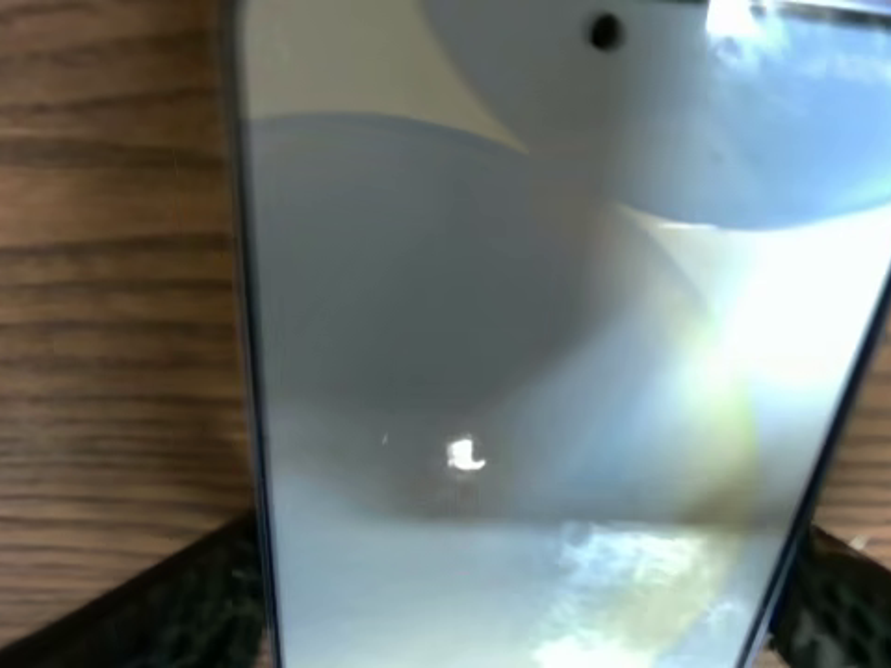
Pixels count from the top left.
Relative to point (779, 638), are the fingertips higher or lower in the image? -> In the image, the fingertips appear higher than point (779, 638).
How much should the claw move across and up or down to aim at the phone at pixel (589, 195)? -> Move 0.7 cm right and 5.7 cm up.
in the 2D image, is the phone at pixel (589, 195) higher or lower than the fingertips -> The phone at pixel (589, 195) is higher in the 2D image.
